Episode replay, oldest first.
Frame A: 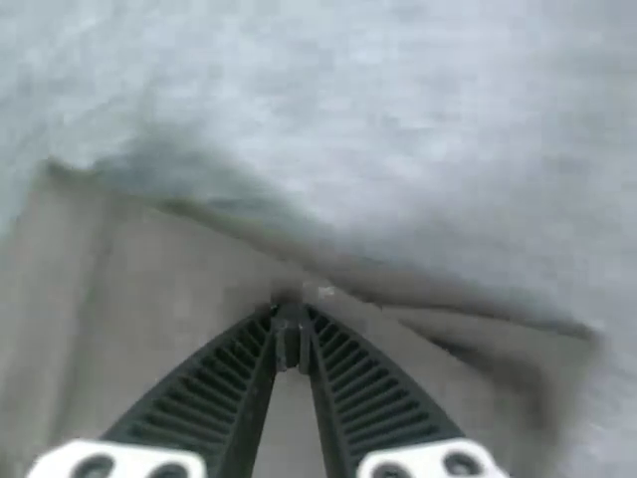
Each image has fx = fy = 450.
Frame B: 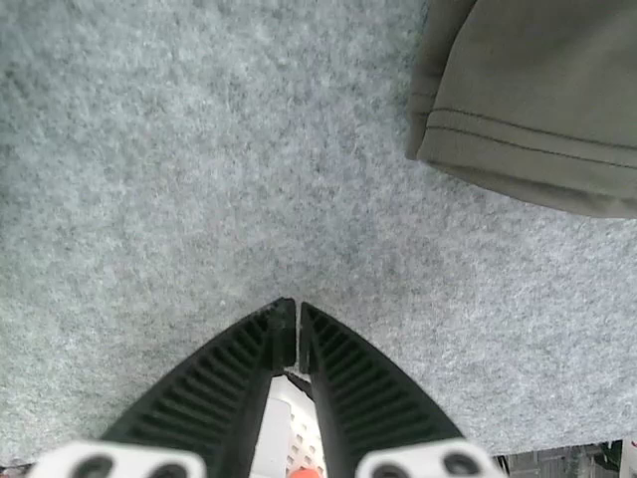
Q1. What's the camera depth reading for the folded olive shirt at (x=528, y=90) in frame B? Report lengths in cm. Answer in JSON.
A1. {"result_cm": 16.6}

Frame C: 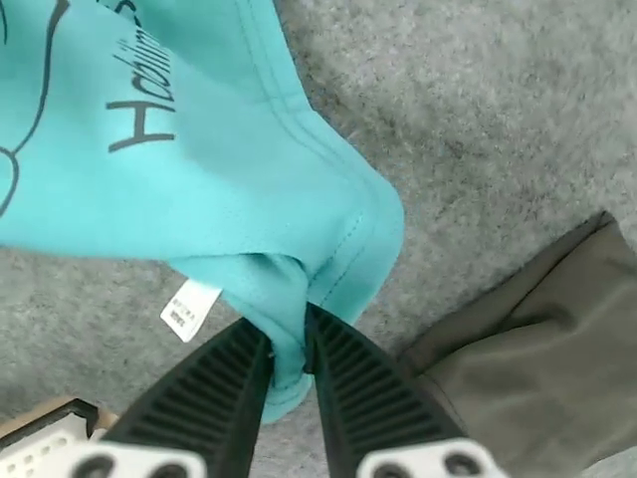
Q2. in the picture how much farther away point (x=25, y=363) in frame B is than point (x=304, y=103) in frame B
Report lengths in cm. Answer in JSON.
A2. {"result_cm": 6.0}

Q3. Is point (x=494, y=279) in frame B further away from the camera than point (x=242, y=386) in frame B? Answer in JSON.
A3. {"result": true}

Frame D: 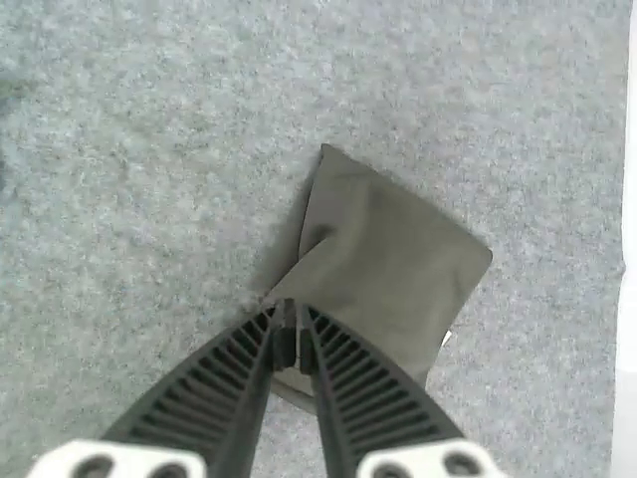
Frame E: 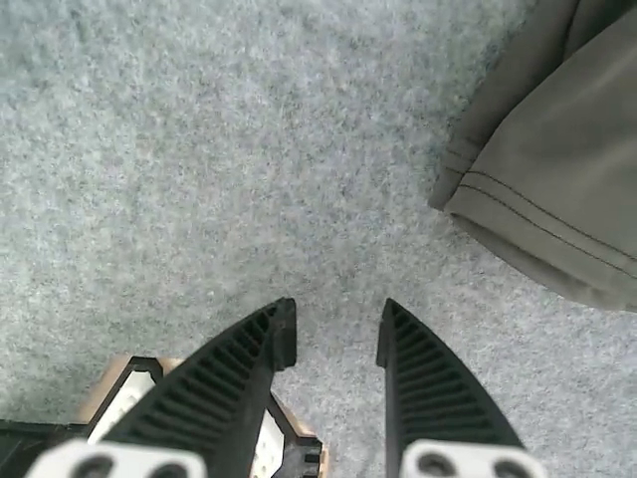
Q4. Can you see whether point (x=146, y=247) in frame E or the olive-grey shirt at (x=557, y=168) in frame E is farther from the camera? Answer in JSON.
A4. {"result": "point (x=146, y=247) in frame E"}

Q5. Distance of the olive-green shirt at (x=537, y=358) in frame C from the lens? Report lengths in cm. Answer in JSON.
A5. {"result_cm": 27.5}

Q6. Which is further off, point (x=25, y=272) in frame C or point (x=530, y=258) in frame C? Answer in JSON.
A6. {"result": "point (x=530, y=258) in frame C"}

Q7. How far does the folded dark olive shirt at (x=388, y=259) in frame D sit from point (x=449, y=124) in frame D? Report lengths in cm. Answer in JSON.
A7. {"result_cm": 13.7}

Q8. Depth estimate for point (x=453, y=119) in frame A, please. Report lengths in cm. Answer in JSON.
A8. {"result_cm": 13.4}

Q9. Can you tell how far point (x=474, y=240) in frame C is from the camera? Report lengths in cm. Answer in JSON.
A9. {"result_cm": 27.4}

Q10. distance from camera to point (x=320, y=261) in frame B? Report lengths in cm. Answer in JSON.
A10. {"result_cm": 22.9}

